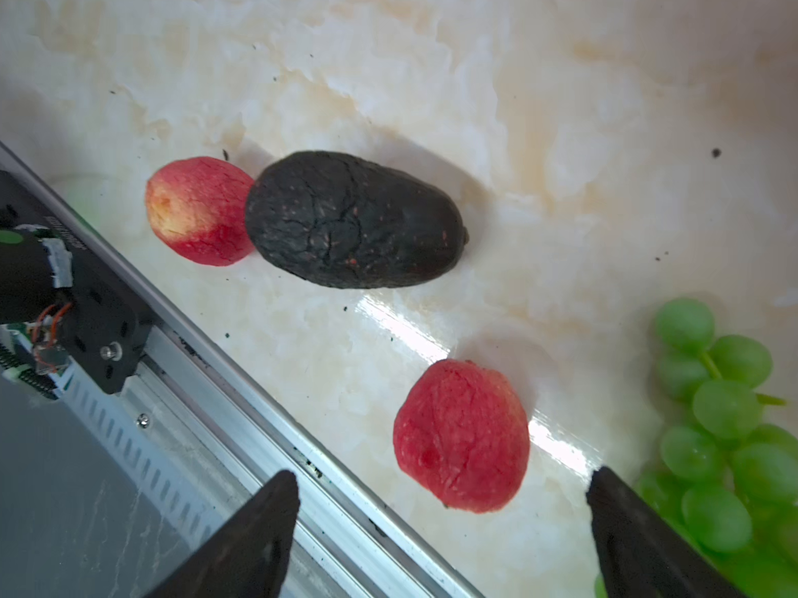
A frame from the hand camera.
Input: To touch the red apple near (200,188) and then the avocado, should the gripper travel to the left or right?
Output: Right.
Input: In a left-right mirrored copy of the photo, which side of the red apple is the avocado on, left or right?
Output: Left.
